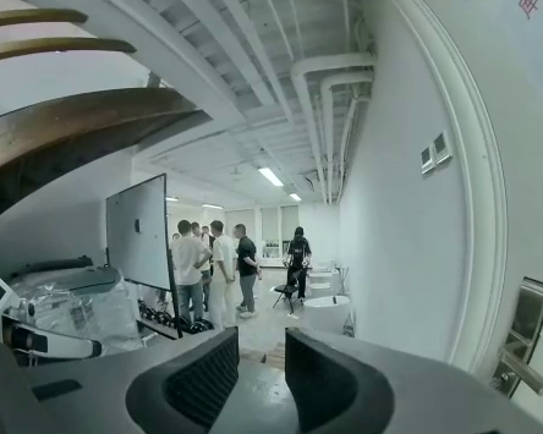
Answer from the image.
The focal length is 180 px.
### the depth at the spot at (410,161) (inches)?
29.1 inches

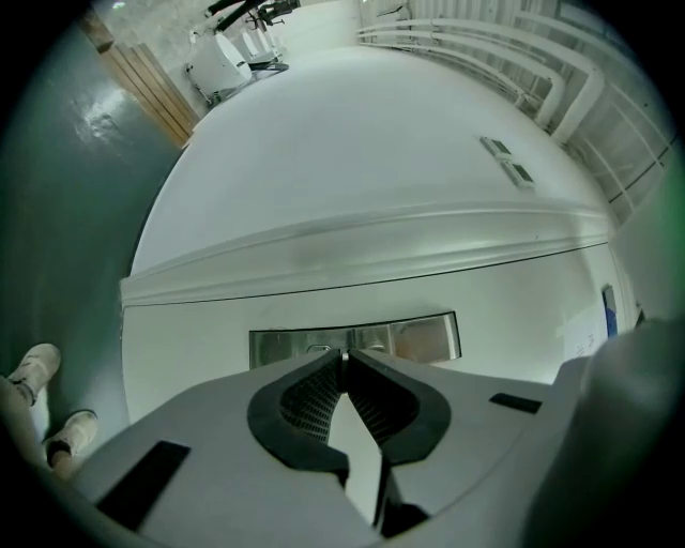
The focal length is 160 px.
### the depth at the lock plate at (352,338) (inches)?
8.3 inches

